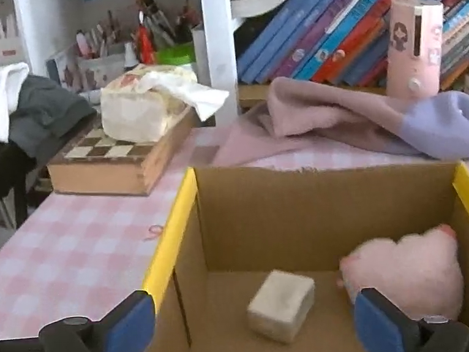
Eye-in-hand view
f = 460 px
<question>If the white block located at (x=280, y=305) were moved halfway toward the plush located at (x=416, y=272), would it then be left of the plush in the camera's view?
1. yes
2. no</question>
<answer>1. yes</answer>
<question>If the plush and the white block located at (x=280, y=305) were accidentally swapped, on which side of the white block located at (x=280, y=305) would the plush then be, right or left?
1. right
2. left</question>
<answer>2. left</answer>
